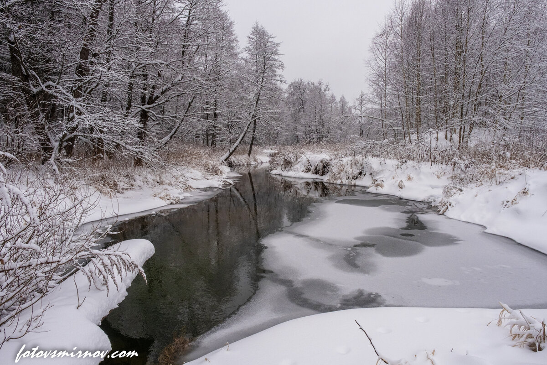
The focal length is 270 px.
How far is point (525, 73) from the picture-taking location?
40.5 ft

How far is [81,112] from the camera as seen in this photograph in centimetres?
765

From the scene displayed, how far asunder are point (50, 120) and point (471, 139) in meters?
17.6

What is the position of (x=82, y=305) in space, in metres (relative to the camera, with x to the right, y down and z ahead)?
(-2.11, 1.36, 2.97)

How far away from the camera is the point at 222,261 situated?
16.0 ft

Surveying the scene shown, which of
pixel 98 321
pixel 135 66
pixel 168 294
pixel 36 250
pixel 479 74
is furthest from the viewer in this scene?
pixel 479 74

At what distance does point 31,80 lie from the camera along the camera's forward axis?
8.24m

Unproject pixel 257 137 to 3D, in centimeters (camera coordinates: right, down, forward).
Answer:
(-177, -492, 2936)

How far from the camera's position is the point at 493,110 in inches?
489

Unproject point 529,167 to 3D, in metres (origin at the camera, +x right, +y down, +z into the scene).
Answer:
(6.54, -0.38, 6.85)

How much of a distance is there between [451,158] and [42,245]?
12.3 m

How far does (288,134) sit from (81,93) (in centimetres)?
4049

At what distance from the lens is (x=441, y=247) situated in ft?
17.0

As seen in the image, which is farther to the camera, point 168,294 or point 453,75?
point 453,75

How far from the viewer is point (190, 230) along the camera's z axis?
6.77 metres

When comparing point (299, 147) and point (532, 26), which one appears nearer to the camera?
point (532, 26)

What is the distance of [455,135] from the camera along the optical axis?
14.4 metres

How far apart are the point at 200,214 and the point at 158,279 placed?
431cm

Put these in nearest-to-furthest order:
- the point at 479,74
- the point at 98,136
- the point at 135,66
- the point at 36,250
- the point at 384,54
the point at 36,250 → the point at 98,136 → the point at 135,66 → the point at 479,74 → the point at 384,54

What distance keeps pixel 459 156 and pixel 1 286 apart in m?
12.5

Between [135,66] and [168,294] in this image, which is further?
[135,66]

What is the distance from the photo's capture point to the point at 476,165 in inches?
358

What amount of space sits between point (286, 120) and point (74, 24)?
37.9 m
